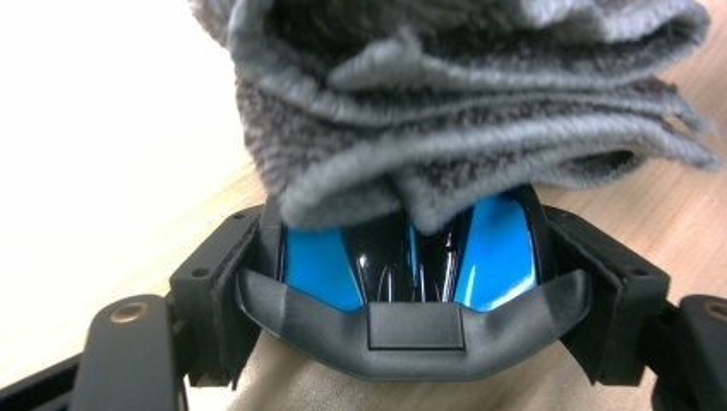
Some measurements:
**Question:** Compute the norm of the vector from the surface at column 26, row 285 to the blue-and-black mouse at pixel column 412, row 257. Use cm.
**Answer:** It's about 11.1 centimeters.

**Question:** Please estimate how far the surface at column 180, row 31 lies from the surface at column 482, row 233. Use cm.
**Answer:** It comes to 15.8 centimeters.

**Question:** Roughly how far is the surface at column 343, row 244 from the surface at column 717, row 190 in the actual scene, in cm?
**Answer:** 12.9 centimeters

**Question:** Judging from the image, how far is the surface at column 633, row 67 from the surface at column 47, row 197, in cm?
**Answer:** My estimate is 16.1 centimeters.

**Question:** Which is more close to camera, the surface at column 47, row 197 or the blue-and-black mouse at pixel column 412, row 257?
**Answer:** The blue-and-black mouse at pixel column 412, row 257 is nearer the lens.

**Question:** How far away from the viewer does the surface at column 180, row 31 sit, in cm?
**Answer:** 16.2 centimeters.

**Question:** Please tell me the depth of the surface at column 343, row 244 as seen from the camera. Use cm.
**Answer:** The depth is 7.3 centimeters.

